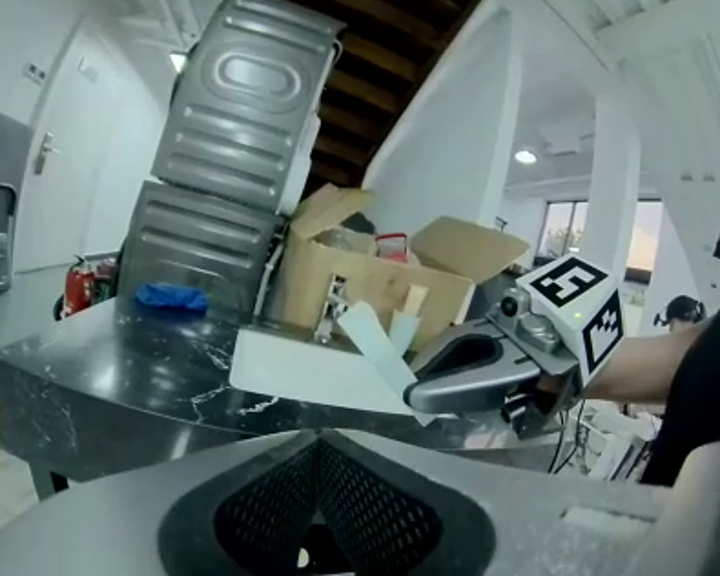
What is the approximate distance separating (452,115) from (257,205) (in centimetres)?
134.8

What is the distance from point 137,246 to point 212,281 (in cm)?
30.2

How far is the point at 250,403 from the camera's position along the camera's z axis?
312 mm

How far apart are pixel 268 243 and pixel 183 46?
9.952ft

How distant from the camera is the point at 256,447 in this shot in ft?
0.279

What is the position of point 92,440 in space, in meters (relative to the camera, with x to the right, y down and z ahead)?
(-0.289, 0.172, 0.195)

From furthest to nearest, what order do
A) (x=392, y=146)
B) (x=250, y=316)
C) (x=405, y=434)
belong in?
(x=392, y=146)
(x=250, y=316)
(x=405, y=434)

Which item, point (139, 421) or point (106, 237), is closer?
point (139, 421)

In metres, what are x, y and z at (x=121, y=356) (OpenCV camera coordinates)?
(-0.312, 0.092, 0.278)

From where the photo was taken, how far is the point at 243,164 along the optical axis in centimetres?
84.5

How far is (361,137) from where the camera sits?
210.9 centimetres

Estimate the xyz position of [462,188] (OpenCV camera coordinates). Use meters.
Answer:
(0.516, -0.492, 1.318)

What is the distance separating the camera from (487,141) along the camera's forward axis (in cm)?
119.9

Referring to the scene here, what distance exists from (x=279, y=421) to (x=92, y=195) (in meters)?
3.338

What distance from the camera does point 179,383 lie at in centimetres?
28.7

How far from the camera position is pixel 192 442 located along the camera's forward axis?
9.14 inches

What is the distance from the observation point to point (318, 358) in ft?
1.909

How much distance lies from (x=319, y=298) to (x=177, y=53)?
9.657 feet

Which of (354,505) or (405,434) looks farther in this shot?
(405,434)

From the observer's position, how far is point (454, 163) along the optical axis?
141.3 centimetres

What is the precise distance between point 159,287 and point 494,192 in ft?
4.307

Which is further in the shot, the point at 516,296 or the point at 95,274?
the point at 95,274

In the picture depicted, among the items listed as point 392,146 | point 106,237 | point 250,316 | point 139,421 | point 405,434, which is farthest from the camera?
point 106,237
